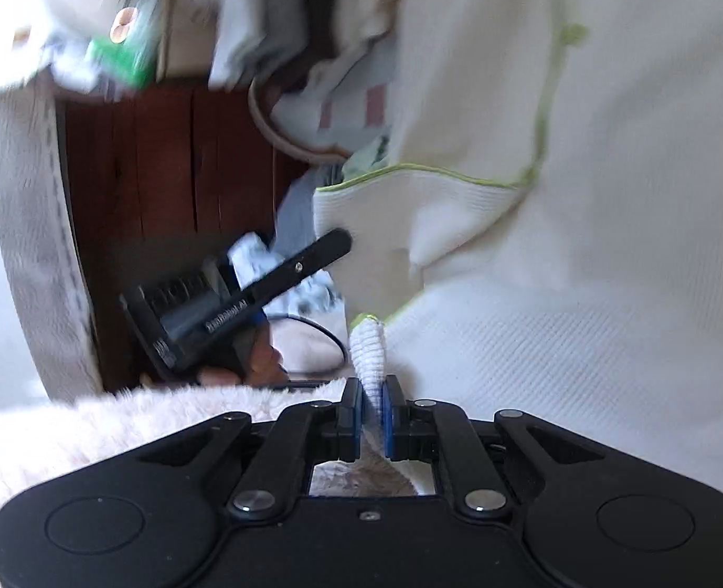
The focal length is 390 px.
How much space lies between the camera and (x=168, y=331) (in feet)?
0.923

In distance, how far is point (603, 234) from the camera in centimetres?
17.4

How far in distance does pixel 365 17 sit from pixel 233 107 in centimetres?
48.7

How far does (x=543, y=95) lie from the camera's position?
0.644 ft

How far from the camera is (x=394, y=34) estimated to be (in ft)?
1.247

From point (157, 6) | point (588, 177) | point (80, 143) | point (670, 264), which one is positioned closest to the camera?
point (670, 264)

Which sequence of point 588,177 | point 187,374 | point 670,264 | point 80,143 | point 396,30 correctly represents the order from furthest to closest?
point 80,143 → point 396,30 → point 187,374 → point 588,177 → point 670,264

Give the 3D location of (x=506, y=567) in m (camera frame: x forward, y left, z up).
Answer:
(0.039, -0.019, -0.036)

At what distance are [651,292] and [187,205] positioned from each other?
0.843 meters

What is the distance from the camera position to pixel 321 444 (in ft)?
0.306

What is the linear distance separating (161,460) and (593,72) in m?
0.243

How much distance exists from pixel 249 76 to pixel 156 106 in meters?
0.307

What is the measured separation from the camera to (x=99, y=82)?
0.822 m

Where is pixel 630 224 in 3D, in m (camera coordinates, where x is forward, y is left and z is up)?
(0.158, -0.133, 0.035)

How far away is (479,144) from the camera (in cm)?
25.4

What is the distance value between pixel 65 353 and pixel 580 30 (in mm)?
940

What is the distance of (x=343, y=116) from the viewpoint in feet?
1.866

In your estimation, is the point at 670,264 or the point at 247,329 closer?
the point at 670,264

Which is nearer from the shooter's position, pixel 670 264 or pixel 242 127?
pixel 670 264

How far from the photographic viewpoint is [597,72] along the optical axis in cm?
15.4

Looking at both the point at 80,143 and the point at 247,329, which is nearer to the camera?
the point at 247,329

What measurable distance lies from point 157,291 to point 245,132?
0.606 m

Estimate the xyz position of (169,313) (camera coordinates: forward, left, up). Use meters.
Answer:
(0.291, 0.157, -0.015)
